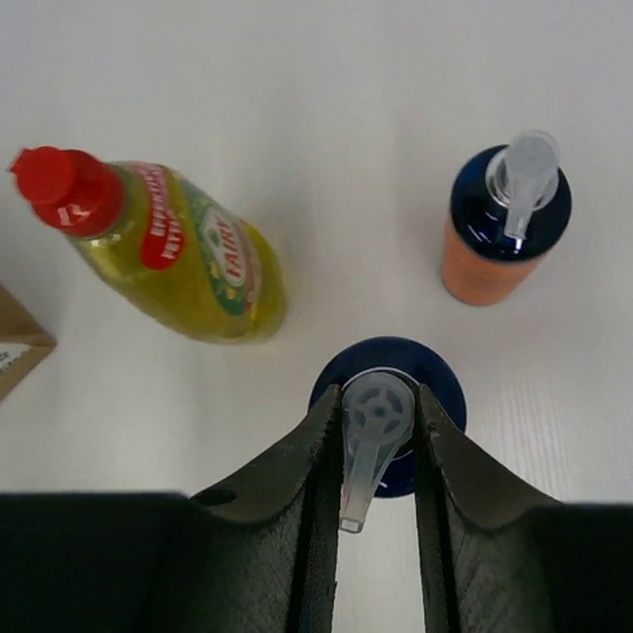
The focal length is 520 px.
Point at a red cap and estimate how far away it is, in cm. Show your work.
Location: (71, 189)
Edge pixels: (48, 224), (83, 153)
Span in pixels = sqrt((83 - 48)^2 + (224 - 153)^2) = 79 px
Real span ≈ 2.8 cm
Distance from the camera = focal length * real span / span in pixels = 520 * 2.8 / 79 = 18.4 cm
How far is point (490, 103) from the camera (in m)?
0.38
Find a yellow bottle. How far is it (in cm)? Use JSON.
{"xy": [196, 266], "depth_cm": 24.1}
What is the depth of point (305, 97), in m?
0.39
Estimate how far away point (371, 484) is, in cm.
14.3
